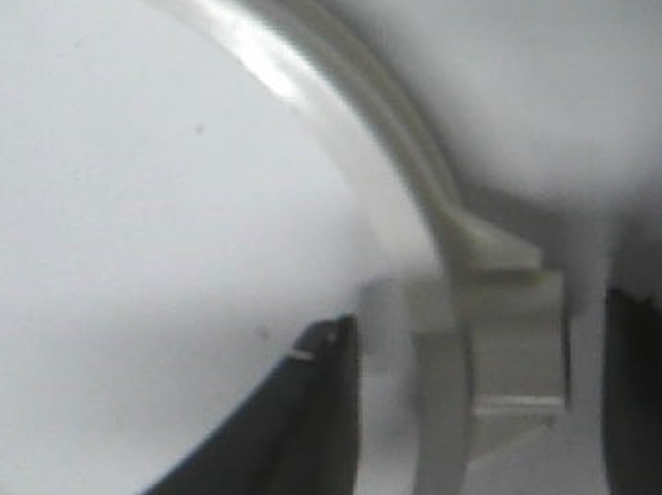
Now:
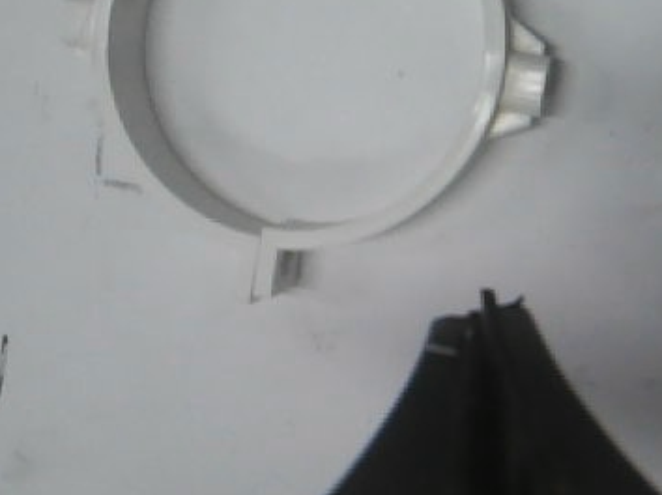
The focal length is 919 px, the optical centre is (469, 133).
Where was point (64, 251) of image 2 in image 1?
out of view
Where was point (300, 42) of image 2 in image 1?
[47, 308]
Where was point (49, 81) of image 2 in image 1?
out of view
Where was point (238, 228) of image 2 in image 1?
out of view
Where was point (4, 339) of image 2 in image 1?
out of view
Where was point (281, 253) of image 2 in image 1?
out of view
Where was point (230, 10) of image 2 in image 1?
out of view
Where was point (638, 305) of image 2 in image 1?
out of view
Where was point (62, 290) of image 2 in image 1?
out of view
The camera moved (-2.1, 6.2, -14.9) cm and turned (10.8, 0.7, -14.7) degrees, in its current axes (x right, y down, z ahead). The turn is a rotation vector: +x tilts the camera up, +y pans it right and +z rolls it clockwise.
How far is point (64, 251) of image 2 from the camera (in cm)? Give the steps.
Same point in image 1: out of view, so can't triangulate
Depth by eye ≈ 29.6 cm
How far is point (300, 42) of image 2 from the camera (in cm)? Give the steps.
Same point in image 1: (47, 308)
Lens distortion: small
Without the rotation = (47, 308) rotated by (-10.8, -0.7, 14.7) degrees = (-41, 373)
Disparity in x = -41 − 300 = -341 px
Pixels from centre = -41 − 469 = -510 px
Depth = (focal length × move right − pixels from centre × move ahead) ÷ disparity = (919 × (-2.1) − (-510) × (-14.9)) ÷ (-341) = (-1929.9 − 7599) ÷ (-341) = -9528.9 ÷ (-341) = 27.9 cm
